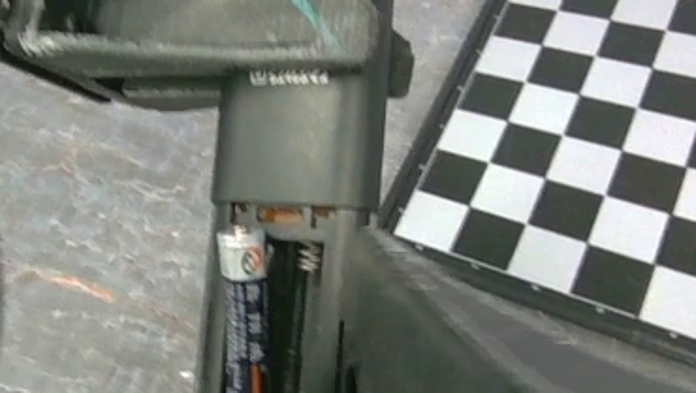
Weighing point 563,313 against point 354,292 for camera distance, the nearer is point 354,292.
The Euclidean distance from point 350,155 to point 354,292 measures 0.03 meters.
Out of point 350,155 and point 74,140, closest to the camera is point 350,155.
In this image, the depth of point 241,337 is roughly 0.17 meters.
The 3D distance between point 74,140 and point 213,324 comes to 0.50 meters.
